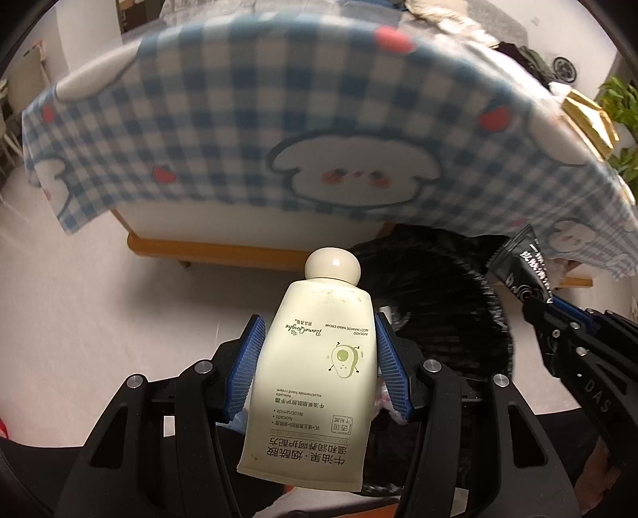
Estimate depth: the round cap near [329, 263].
About 4.6 in from the camera.

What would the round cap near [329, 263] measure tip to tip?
About 1.1 in, I think.

